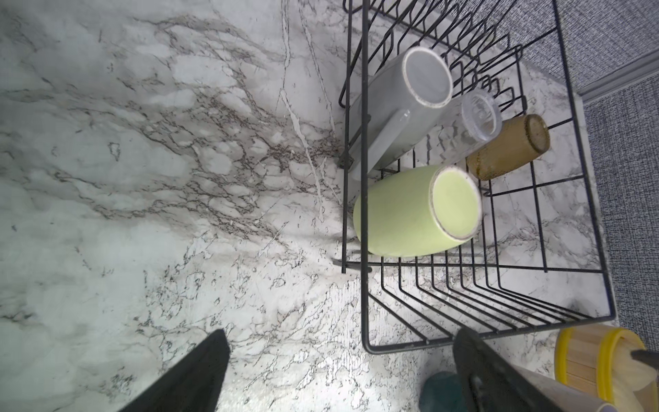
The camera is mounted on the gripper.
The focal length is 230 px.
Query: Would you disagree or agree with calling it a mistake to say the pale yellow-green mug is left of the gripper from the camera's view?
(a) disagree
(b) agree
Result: b
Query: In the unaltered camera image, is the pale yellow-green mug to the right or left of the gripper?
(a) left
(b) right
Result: b
